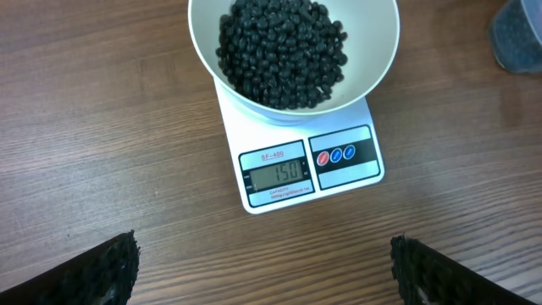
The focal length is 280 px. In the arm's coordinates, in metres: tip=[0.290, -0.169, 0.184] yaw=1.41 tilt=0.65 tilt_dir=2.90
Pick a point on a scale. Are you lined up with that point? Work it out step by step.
Scale: pixel (311, 160)
Spot straight below the gripper: (259, 222)
Gap right in the image ≈ 0.051 m
Gap up in the image ≈ 0.062 m
Image right, in the arm's axes = (cos(yaw), sin(yaw)) = (cos(1.41), sin(1.41)) = (0.160, 0.987)
Image up, in the arm's axes = (-sin(yaw), cos(yaw)) = (-0.987, 0.160)
Move = gap right × image right + gap up × image up = 0.051 × (0.160, 0.987) + 0.062 × (-0.987, 0.160) = (-0.053, 0.060) m
Goal = tip + move = (0.290, -0.169) + (-0.053, 0.060) = (0.237, -0.109) m
Distance to move = √((-0.053)² + 0.060²) = 0.080 m
Lined up (within 0.02 m)? 0.080 ≥ 0.02, so no
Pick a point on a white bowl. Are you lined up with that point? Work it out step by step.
White bowl: pixel (367, 16)
Spot straight below the gripper: (259, 222)
Gap right in the image ≈ 0.095 m
Gap up in the image ≈ 0.189 m
Image right, in the arm's axes = (cos(yaw), sin(yaw)) = (cos(1.41), sin(1.41)) = (0.160, 0.987)
Image up, in the arm's axes = (-sin(yaw), cos(yaw)) = (-0.987, 0.160)
Move = gap right × image right + gap up × image up = 0.095 × (0.160, 0.987) + 0.189 × (-0.987, 0.160) = (-0.171, 0.124) m
Goal = tip + move = (0.290, -0.169) + (-0.171, 0.124) = (0.119, -0.045) m
Distance to move = √((-0.171)² + 0.124²) = 0.211 m
Lined up (within 0.02 m)? 0.211 ≥ 0.02, so no
